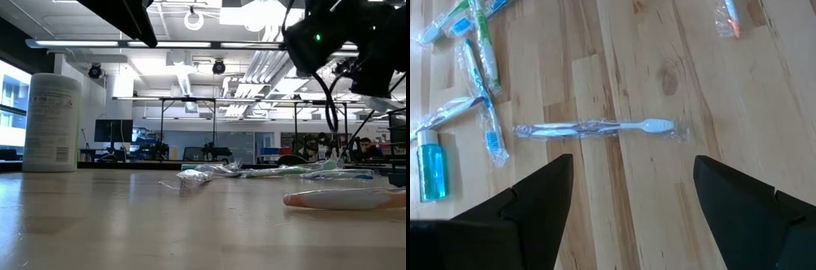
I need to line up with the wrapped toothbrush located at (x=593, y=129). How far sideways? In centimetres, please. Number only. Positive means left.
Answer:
3.1
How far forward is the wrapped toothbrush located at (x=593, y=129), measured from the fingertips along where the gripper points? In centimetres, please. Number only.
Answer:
18.2
